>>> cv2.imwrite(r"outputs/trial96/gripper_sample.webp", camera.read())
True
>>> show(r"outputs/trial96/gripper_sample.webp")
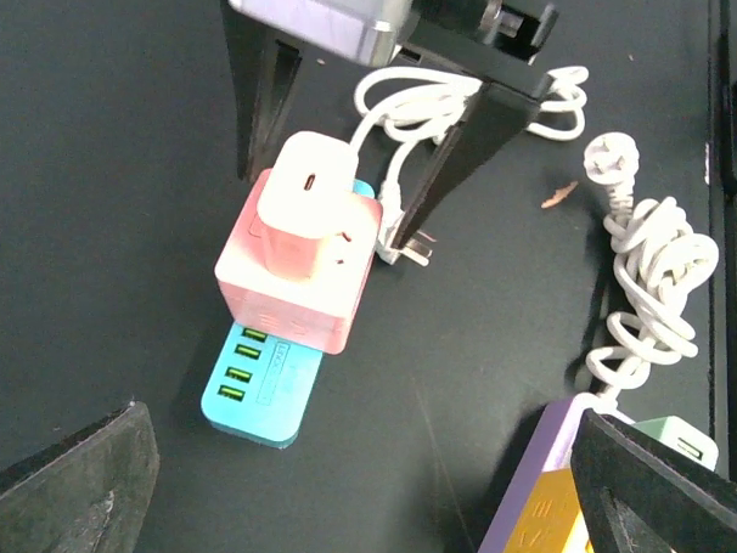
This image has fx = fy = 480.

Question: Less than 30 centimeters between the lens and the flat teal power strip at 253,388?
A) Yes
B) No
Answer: A) Yes

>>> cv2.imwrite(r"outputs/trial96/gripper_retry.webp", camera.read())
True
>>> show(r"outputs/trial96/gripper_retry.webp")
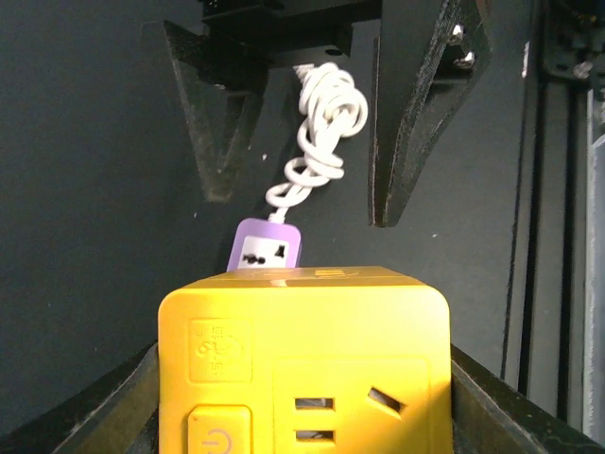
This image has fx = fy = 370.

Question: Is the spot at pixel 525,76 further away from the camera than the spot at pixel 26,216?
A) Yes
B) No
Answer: A) Yes

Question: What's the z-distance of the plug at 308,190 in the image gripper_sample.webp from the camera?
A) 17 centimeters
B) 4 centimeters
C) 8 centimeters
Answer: A) 17 centimeters

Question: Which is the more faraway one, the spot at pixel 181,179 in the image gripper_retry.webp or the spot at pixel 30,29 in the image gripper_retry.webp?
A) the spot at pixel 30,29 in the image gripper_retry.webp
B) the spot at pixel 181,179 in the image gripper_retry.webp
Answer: A) the spot at pixel 30,29 in the image gripper_retry.webp

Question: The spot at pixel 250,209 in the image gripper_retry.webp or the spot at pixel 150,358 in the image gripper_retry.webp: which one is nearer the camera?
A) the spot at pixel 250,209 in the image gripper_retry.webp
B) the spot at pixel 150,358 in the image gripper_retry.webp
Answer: B) the spot at pixel 150,358 in the image gripper_retry.webp

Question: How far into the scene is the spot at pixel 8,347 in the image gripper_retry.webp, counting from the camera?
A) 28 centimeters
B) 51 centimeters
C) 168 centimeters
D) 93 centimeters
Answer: A) 28 centimeters

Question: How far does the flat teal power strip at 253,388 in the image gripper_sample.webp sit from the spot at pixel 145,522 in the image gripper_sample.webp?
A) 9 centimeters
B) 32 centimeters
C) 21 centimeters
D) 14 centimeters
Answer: A) 9 centimeters

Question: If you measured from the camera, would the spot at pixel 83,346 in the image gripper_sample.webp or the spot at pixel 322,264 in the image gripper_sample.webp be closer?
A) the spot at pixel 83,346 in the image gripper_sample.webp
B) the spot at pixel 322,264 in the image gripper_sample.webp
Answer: B) the spot at pixel 322,264 in the image gripper_sample.webp

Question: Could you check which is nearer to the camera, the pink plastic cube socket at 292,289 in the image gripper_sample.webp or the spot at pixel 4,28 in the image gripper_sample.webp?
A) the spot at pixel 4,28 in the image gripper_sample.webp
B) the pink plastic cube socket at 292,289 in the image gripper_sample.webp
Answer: B) the pink plastic cube socket at 292,289 in the image gripper_sample.webp

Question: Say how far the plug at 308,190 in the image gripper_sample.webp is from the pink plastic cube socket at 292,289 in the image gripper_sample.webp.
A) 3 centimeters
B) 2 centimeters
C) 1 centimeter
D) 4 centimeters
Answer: D) 4 centimeters

